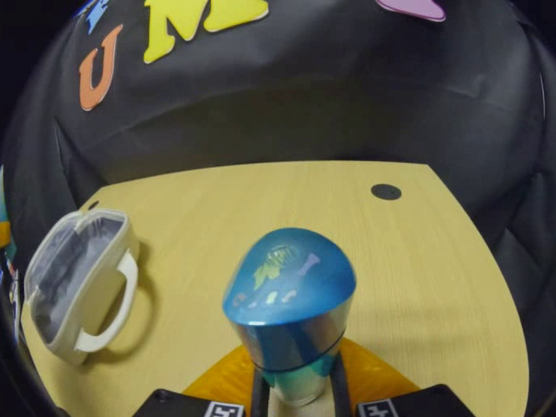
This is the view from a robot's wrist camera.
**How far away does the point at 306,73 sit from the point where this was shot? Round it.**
~20 in

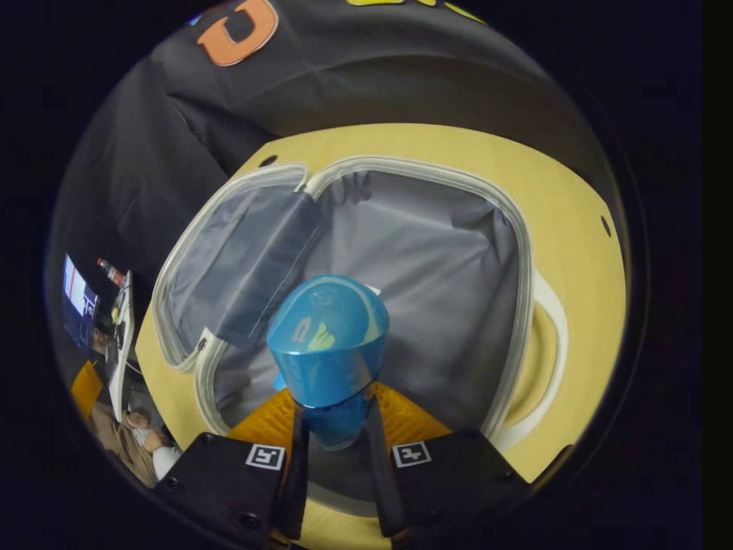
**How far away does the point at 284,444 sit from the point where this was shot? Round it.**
~3 in

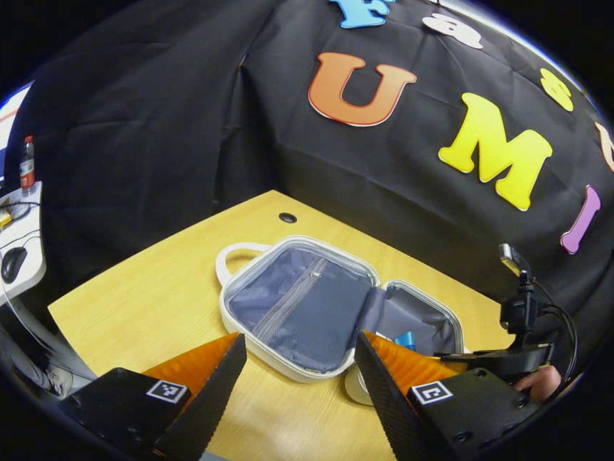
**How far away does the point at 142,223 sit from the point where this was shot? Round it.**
~26 in

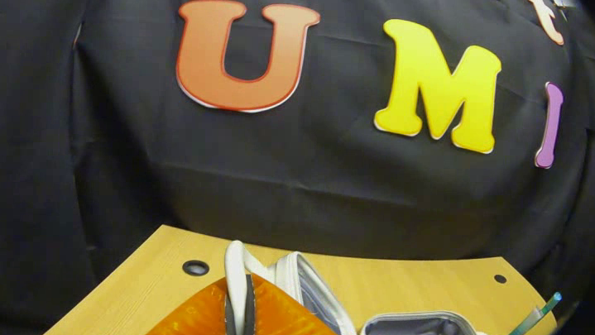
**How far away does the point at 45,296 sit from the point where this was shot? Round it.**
~14 in

